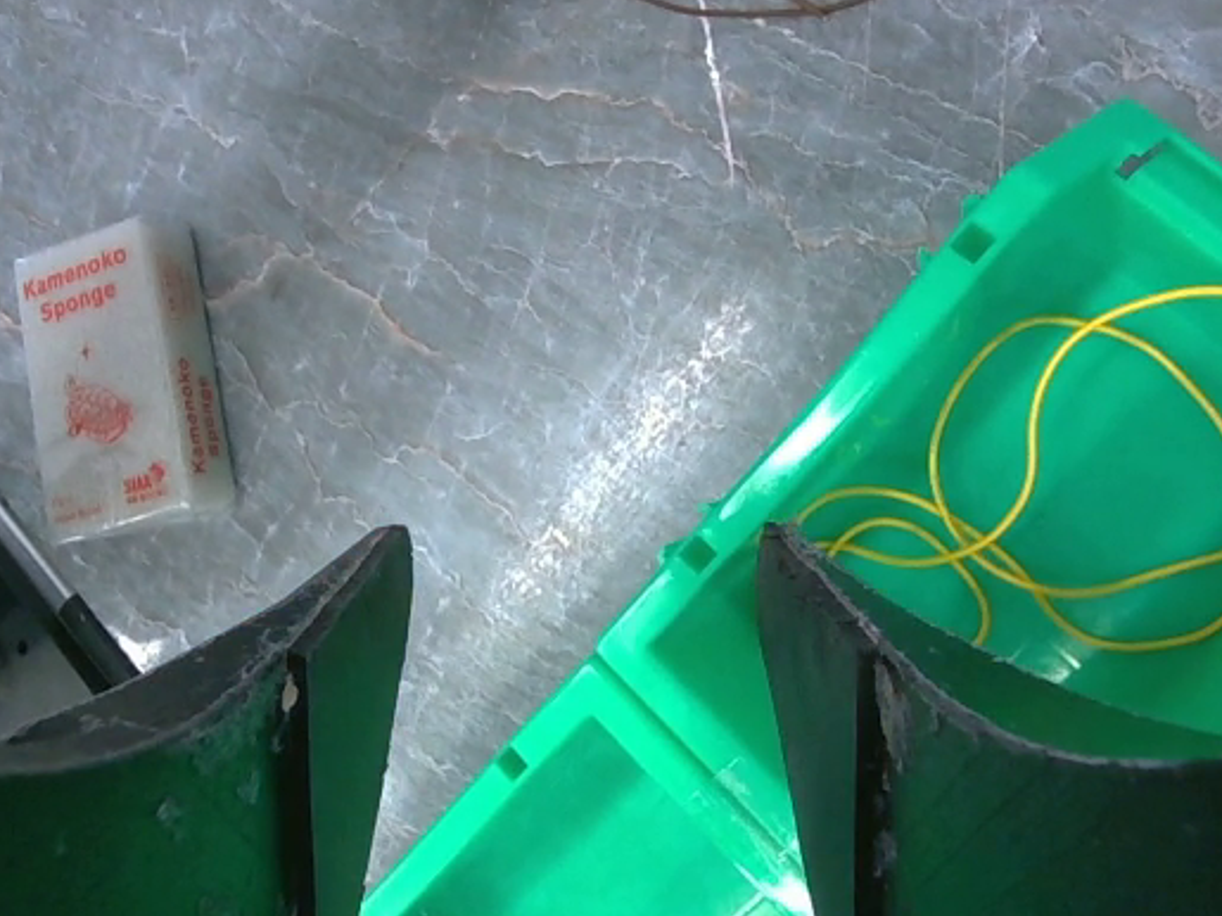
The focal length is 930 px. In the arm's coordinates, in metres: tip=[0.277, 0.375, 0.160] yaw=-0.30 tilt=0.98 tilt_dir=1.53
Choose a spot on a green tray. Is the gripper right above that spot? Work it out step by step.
Green tray: at (568, 893)
Spot straight below the gripper: (686, 530)
Error right in the picture ≈ -0.062 m
Error up in the picture ≈ -0.123 m
Picture right, in the arm's axes = (cos(yaw), sin(yaw)) = (cos(-0.30), sin(-0.30)) = (0.955, -0.296)
Picture up, in the arm's axes = (-sin(yaw), cos(yaw)) = (0.296, 0.955)
Move = error right * picture right + error up * picture up = -0.062 * (0.955, -0.296) + (-0.123) * (0.296, 0.955) = (-0.096, -0.099) m
New position = tip + move = (0.277, 0.375) + (-0.096, -0.099) = (0.181, 0.276) m
Distance to move = sqrt((-0.096)^2 + (-0.099)^2) = 0.138 m
Lined up (within 0.02 m)? 0.138 >= 0.02, so no
